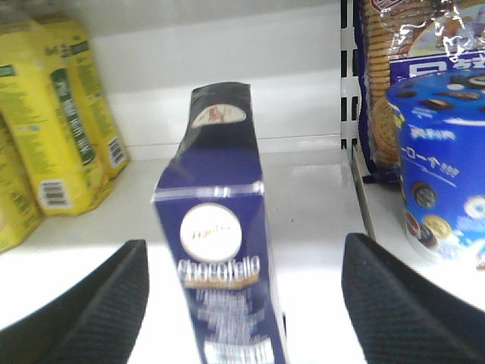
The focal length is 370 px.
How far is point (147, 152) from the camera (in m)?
0.470
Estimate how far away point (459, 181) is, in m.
0.205
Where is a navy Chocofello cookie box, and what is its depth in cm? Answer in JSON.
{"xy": [208, 197], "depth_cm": 13.5}
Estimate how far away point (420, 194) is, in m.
0.230
